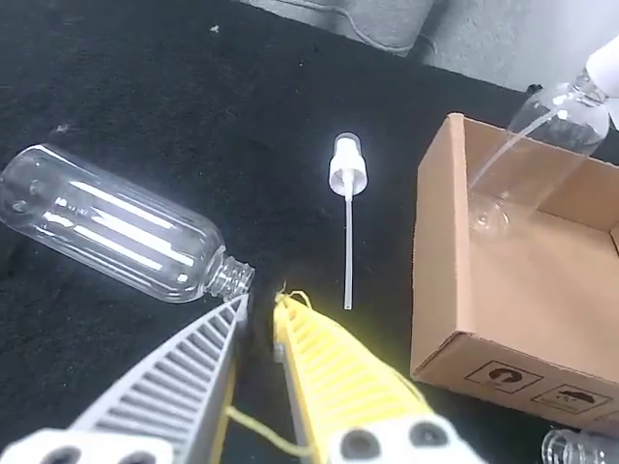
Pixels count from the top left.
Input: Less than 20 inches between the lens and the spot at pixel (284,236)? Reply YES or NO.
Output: YES
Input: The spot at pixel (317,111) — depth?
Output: The spot at pixel (317,111) sits about 12.6 inches away.
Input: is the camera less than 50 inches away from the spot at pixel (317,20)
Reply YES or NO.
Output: YES
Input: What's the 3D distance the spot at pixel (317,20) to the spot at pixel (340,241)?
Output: I get 15.5 inches.
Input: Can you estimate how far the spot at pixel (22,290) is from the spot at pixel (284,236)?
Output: They're about 5.0 inches apart.
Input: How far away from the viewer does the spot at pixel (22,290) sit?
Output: Maybe 7.7 inches.
